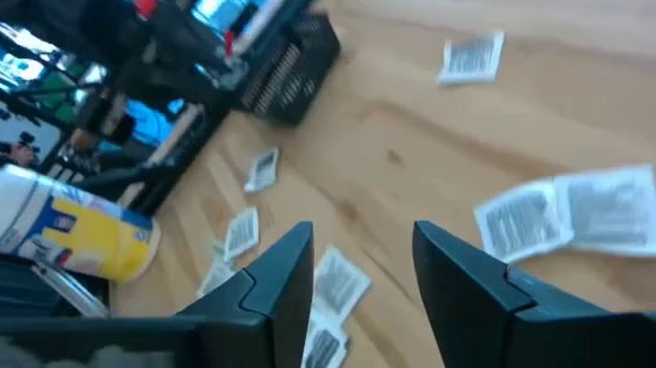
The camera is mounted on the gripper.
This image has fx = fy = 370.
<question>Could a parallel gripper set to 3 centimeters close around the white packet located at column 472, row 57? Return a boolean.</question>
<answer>False</answer>
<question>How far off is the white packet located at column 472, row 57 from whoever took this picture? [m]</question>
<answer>Maybe 0.34 meters.</answer>
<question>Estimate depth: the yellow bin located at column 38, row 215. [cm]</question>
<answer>The camera is 46 centimeters from the yellow bin located at column 38, row 215.</answer>
